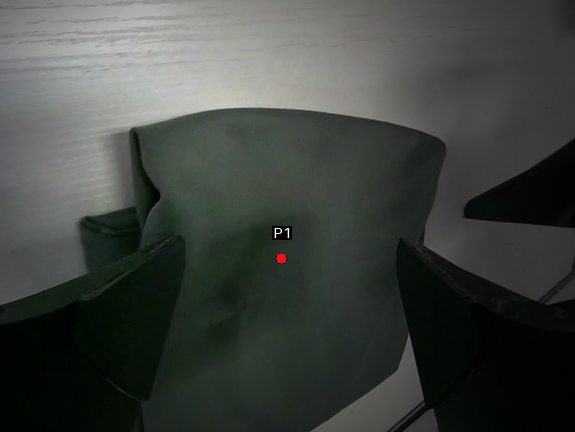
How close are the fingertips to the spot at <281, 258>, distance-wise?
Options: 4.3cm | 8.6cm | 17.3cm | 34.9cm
8.6cm

